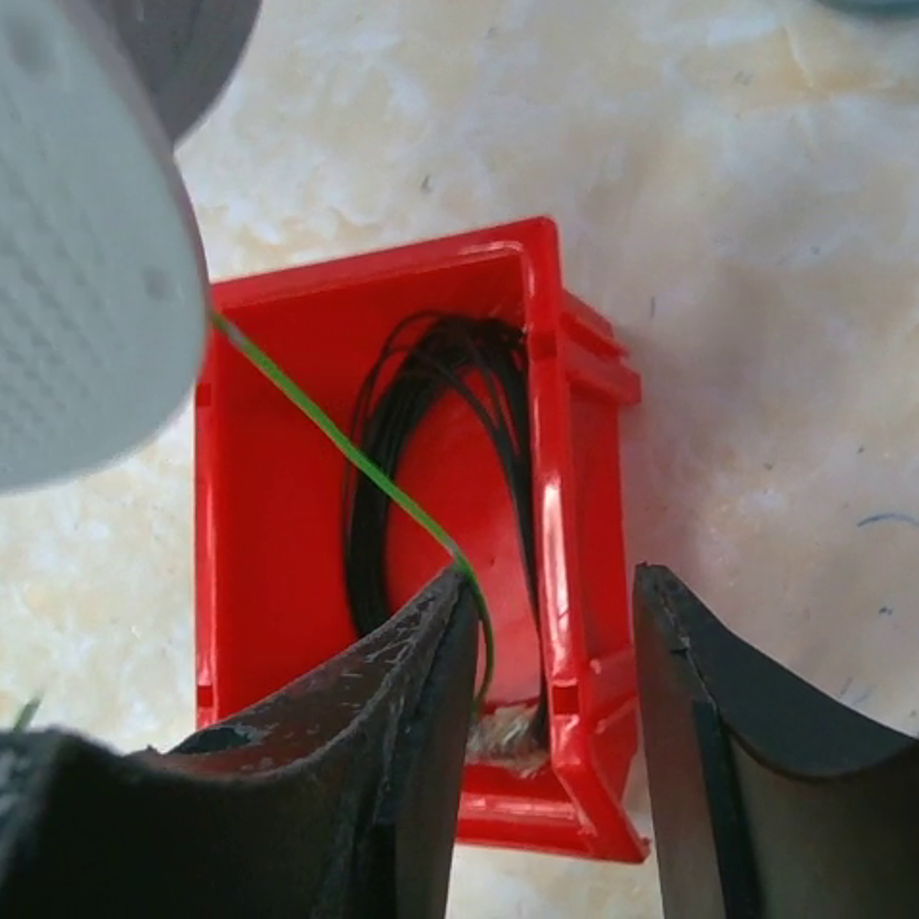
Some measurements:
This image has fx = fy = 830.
1. Does the glossy red bin at <318, 311> appear somewhere other than right of the photo's centre?
[a] yes
[b] no
a
2. Which side of the glossy red bin at <318, 311> do I nudge, right or left, so it ends up farther from the middle of the image?
[a] right
[b] left
a
